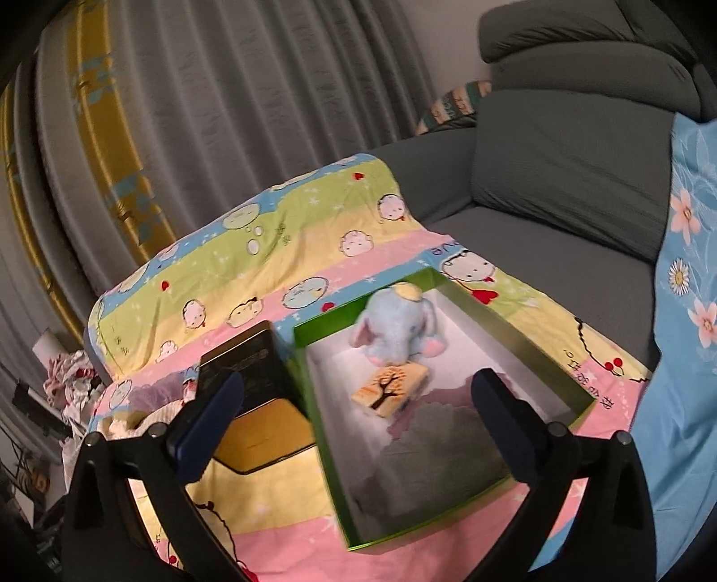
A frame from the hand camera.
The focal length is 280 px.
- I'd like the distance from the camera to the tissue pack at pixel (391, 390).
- 266 millimeters
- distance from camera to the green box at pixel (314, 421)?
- 215 millimeters
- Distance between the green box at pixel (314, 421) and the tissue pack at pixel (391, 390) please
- 88 millimeters
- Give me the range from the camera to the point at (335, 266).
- 606 millimeters
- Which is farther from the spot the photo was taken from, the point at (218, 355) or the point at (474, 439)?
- The point at (218, 355)
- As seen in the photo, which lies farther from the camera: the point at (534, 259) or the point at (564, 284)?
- The point at (534, 259)
